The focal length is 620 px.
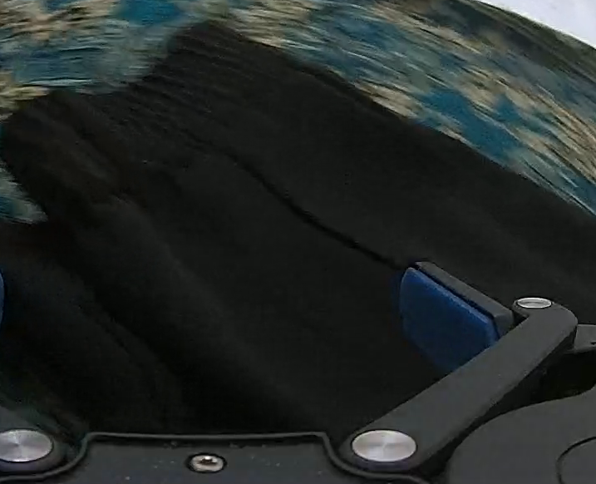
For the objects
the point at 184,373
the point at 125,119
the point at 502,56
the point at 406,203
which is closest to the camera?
the point at 184,373

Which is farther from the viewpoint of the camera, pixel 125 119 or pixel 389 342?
pixel 125 119

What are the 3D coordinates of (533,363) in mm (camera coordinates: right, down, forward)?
(34, 18, 84)

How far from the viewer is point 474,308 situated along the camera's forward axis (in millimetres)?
115

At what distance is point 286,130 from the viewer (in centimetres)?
23.1

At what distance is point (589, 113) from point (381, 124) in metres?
0.274

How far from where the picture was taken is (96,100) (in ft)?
0.685

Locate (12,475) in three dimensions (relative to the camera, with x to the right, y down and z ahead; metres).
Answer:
(-0.028, 0.026, 0.058)

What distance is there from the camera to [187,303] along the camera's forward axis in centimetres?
15.9

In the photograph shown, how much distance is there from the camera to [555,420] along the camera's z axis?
69 millimetres

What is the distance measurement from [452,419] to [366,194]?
6.29 inches

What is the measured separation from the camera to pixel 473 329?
111 mm

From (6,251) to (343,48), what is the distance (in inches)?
11.06

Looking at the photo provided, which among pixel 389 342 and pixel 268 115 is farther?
pixel 268 115

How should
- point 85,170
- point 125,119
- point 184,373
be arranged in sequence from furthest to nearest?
point 125,119, point 85,170, point 184,373

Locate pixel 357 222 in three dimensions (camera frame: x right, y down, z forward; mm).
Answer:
(21, -6, 216)

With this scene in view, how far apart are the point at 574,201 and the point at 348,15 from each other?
0.709 ft

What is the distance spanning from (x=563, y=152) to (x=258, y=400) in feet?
0.968

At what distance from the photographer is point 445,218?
237mm

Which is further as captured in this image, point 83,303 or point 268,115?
point 268,115

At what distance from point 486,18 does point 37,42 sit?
1.234 ft

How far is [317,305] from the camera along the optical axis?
0.184m

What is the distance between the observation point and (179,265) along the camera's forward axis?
0.172m
